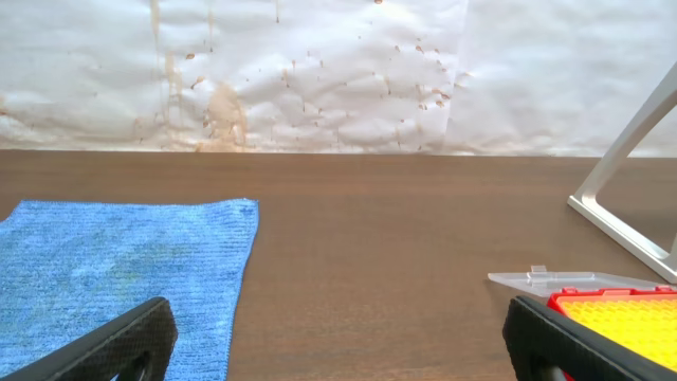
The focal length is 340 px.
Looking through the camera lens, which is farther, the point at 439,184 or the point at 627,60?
the point at 627,60

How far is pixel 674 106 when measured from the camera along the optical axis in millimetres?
369

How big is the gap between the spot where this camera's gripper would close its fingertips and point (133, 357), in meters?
0.051

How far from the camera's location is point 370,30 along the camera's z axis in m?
0.534

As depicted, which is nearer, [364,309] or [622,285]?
[364,309]

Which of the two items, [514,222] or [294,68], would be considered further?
[294,68]

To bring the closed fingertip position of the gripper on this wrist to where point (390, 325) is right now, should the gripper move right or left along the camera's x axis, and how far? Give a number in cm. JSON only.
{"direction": "right", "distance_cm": 5.2}

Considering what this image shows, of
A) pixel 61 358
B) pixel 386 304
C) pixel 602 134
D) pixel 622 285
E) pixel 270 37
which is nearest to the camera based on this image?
pixel 61 358

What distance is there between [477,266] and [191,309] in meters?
0.291

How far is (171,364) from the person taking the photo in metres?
0.251

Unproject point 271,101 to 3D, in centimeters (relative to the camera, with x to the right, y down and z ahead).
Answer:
(-9.9, -15.1, 57.1)

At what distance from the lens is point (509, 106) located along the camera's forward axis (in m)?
0.613

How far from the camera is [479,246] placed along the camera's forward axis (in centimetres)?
40.5

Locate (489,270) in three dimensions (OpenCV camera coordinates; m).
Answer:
(0.171, 0.085, 0.368)

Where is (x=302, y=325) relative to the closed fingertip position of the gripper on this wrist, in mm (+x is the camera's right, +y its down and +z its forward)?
(-25, 79, 197)

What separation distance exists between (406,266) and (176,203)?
30.3cm

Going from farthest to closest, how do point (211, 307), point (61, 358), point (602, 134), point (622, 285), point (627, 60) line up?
point (602, 134), point (627, 60), point (622, 285), point (211, 307), point (61, 358)

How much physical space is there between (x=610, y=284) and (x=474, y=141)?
34.1cm

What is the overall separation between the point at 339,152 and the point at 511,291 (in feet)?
1.203

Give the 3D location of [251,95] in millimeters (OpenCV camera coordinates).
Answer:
(-131, -158, 564)

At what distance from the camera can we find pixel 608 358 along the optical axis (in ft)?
0.202

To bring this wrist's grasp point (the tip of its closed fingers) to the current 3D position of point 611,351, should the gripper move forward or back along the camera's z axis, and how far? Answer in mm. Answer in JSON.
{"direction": "back", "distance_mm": 33}

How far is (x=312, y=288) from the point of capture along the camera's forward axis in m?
0.332

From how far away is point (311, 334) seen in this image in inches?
11.22

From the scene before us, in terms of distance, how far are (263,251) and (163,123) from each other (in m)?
0.336

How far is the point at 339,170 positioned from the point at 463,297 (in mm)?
288

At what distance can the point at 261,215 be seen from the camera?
17.15 inches
